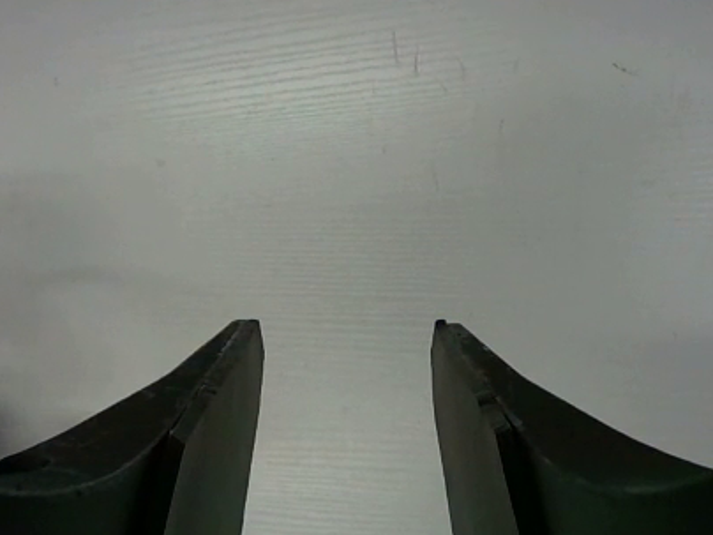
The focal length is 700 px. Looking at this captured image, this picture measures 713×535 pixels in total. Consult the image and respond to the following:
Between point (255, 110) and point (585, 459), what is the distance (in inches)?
11.85

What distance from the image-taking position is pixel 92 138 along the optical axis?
38.5 cm

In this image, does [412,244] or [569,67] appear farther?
[412,244]

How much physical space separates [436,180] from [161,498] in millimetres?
260

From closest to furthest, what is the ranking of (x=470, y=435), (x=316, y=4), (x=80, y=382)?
(x=470, y=435)
(x=316, y=4)
(x=80, y=382)

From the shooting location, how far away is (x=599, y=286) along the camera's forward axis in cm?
30.5

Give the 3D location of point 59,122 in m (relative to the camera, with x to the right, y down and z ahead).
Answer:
(-0.171, -0.083, 0.392)

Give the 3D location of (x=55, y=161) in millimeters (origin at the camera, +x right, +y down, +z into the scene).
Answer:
(-175, -62, 397)

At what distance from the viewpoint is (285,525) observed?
37.7cm

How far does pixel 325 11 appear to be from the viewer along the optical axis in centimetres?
32.9

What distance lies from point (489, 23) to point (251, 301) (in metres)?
0.18

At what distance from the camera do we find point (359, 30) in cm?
32.5

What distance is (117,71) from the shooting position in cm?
37.3

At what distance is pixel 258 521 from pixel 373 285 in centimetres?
15.0

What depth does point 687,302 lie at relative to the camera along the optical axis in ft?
0.96

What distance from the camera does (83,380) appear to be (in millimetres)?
411

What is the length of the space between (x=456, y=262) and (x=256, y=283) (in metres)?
0.11

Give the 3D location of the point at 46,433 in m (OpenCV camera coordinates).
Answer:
(-0.191, 0.102, 0.427)

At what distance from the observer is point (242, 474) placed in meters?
0.13

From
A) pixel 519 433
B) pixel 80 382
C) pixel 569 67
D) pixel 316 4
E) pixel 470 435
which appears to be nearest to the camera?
pixel 519 433

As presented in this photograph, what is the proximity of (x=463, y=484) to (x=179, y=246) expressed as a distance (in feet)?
0.95

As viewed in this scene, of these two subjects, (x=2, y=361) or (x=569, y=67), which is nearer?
(x=569, y=67)
